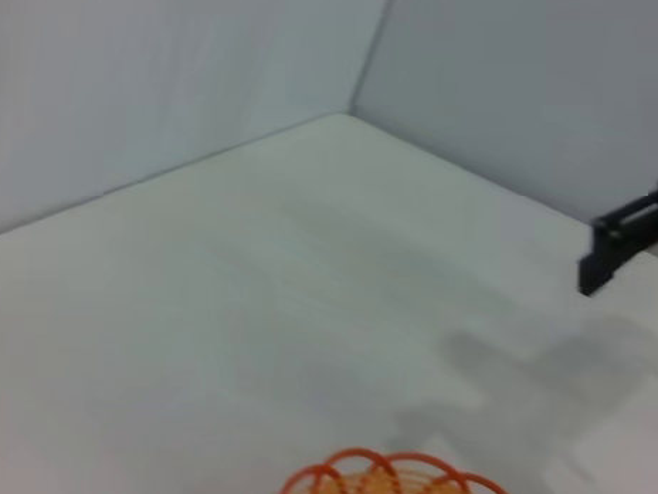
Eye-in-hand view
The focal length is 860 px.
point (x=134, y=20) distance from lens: 544 mm
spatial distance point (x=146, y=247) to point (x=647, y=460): 354 mm
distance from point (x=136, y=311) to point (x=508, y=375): 257 mm
